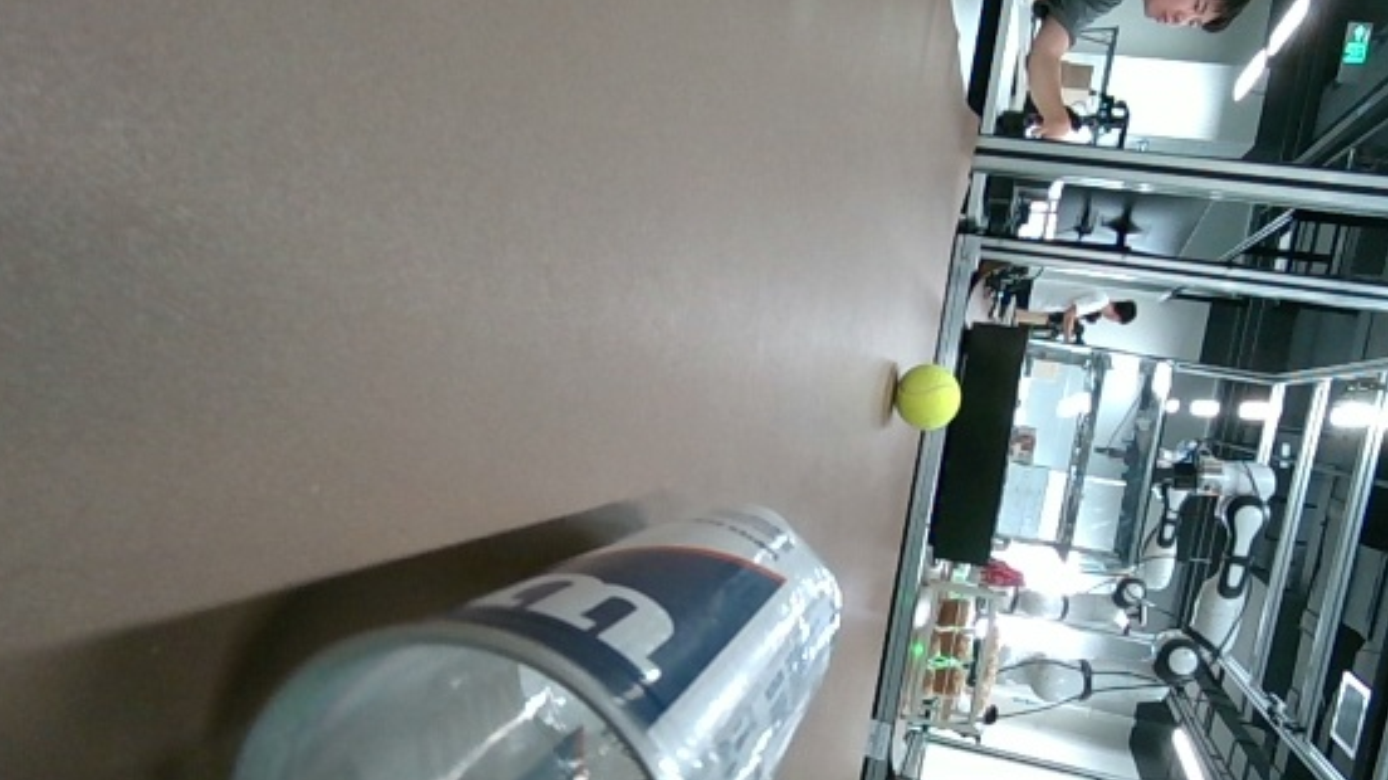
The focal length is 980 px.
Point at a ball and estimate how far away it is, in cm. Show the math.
Location: (929, 391)
Opposite edges: (927, 366), (927, 429)
Span in the image = 429 - 366 = 63 px
Real span ≈ 6.4 cm
Depth = focal length × real span / span in the image = 980 × 6.4 / 63 = 99.6 cm
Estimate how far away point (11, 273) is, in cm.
11.0
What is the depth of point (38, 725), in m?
0.123
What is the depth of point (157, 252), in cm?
12.8
